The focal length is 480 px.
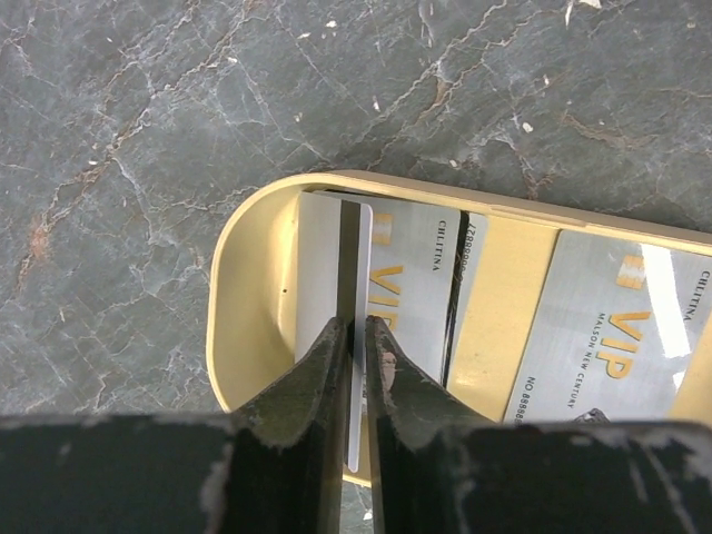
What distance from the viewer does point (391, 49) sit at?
0.551 ft

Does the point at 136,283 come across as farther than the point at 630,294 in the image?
Yes

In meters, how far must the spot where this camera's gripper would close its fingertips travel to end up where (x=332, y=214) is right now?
0.047

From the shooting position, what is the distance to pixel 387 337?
0.125 meters

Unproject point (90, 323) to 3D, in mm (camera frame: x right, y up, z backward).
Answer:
(-127, -27, -231)

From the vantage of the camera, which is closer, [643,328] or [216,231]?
[643,328]

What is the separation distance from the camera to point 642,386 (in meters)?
0.169

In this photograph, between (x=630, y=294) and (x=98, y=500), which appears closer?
(x=98, y=500)

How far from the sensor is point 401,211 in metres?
0.172

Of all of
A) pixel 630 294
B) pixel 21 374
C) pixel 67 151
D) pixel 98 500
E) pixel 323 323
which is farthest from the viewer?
pixel 21 374

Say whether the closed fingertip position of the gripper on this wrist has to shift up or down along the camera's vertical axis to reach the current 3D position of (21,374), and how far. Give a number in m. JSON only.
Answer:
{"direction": "down", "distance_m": 0.037}

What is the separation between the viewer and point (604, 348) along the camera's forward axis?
6.64 inches

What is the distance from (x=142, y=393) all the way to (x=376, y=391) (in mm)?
183

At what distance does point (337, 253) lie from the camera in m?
0.178

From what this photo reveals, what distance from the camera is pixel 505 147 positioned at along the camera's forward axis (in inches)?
6.56

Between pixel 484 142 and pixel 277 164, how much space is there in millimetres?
78

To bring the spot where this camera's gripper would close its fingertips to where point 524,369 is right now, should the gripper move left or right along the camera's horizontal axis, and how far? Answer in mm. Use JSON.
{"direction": "right", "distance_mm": 63}

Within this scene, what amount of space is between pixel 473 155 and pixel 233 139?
93 mm

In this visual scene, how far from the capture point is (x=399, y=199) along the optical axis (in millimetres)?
171

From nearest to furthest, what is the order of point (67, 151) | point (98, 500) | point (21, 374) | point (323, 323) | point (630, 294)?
point (98, 500), point (630, 294), point (323, 323), point (67, 151), point (21, 374)

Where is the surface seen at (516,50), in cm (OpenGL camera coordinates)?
(5.3, 7.2, -15.9)

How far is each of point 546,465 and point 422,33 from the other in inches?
6.41

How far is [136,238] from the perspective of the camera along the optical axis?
0.213 meters

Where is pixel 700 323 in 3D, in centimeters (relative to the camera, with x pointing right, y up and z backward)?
(11.6, -1.9, -15.9)

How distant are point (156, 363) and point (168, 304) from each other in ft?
0.104

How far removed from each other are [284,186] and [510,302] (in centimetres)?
8.9

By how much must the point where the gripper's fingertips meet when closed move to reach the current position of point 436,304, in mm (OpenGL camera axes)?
(30, 5, -30)
